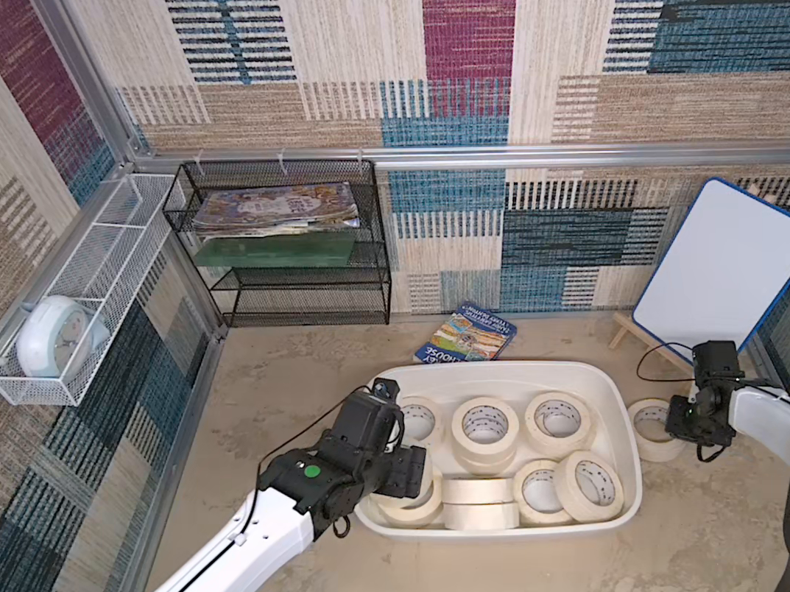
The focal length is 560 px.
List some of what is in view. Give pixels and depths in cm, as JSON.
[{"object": "masking tape roll eight", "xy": [456, 515], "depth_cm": 85.2}, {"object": "masking tape roll seven", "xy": [475, 490], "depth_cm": 88.2}, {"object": "masking tape roll nine", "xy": [537, 501], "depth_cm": 94.3}, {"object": "masking tape roll ten", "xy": [588, 488], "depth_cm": 95.9}, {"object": "black wire shelf rack", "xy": [281, 243], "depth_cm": 102.5}, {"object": "colourful puzzle box on shelf", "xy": [230, 210], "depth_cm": 86.0}]
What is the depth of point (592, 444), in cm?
100.6
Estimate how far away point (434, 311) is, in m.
1.27
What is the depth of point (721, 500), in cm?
96.0
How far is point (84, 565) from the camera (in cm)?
82.7
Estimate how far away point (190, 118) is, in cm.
91.9
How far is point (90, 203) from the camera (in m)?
0.86
